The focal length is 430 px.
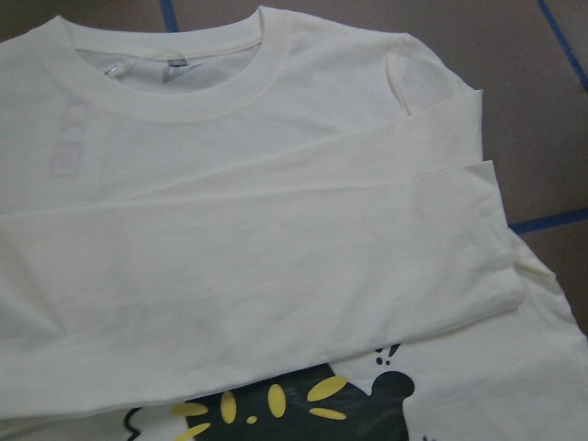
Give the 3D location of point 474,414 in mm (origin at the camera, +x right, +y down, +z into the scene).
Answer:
(124, 133, 295)

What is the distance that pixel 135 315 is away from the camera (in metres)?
0.28

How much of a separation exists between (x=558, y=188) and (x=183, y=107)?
1.086ft

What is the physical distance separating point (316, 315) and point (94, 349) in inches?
5.64

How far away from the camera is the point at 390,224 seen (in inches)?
13.15

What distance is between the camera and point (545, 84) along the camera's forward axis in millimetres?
423

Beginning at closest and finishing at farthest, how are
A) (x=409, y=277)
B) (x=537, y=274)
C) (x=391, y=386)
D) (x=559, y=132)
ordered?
(x=391, y=386), (x=409, y=277), (x=537, y=274), (x=559, y=132)

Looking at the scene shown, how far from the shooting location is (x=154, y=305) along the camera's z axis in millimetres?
279

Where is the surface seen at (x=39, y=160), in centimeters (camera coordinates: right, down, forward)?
(-17.8, -4.4, 29.8)

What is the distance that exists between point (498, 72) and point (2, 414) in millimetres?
479

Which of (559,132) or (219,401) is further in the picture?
(559,132)

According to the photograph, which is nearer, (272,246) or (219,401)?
(219,401)

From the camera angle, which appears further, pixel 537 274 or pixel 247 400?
pixel 537 274

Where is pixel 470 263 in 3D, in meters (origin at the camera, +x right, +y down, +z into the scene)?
(0.138, 0.031, 0.334)

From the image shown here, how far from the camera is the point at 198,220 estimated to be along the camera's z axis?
305mm

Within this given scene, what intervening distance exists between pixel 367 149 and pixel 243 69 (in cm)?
12.3

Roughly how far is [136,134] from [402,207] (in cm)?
21.3

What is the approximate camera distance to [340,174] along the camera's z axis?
1.122 ft

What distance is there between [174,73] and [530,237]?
1.060 ft

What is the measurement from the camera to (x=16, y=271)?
10.62 inches

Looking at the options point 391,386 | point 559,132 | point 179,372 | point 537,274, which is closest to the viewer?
point 179,372

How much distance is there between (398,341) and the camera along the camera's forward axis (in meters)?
0.30

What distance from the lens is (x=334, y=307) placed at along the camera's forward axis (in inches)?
11.83
